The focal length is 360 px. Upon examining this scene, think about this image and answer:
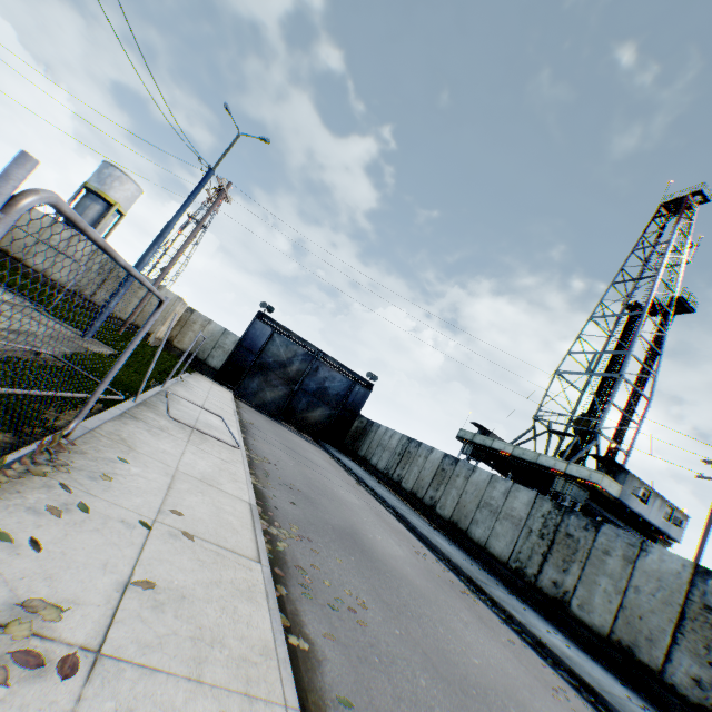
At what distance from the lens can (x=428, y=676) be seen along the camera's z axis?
14.5 feet

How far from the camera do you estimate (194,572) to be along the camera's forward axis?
11.3 ft

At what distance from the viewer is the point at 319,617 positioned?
4.32 m

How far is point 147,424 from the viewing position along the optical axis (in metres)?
7.07

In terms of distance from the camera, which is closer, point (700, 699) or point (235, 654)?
point (235, 654)

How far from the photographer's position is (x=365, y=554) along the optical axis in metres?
7.68

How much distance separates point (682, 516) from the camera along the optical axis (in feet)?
75.9

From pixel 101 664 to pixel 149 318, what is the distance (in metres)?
3.76

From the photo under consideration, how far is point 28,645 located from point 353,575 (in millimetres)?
5042

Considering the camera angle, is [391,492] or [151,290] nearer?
[151,290]

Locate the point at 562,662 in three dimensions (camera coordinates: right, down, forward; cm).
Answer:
(449, 668, 775)

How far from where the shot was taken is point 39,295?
590 inches

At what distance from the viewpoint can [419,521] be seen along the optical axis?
625 inches

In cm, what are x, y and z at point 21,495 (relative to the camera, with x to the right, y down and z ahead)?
(-293, 122, 312)

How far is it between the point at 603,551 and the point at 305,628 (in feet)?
36.4

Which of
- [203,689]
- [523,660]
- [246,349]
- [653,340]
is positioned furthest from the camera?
[653,340]

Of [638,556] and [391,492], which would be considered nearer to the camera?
[638,556]

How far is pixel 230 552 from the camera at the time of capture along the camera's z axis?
4.18 m

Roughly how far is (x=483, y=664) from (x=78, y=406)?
26.0 ft

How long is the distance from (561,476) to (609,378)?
1504 centimetres

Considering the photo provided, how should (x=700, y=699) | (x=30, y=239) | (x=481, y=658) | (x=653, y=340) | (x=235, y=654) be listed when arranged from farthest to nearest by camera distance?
1. (x=653, y=340)
2. (x=30, y=239)
3. (x=700, y=699)
4. (x=481, y=658)
5. (x=235, y=654)

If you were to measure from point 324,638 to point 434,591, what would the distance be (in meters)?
4.94

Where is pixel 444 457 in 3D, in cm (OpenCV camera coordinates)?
(478, 550, 1923)
